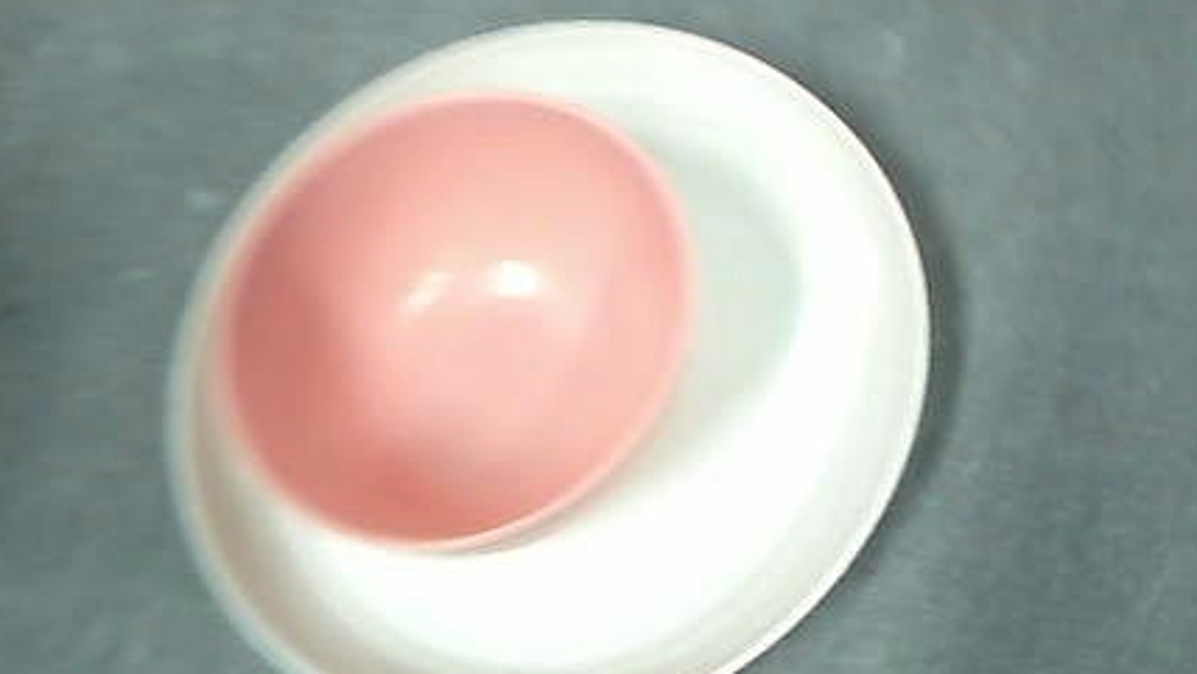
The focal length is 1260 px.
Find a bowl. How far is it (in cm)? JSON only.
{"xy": [454, 320], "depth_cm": 37.4}
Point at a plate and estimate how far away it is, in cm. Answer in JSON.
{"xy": [790, 446], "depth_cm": 33.8}
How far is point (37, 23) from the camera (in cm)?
44.9
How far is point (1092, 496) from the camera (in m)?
0.319
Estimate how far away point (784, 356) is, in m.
0.346
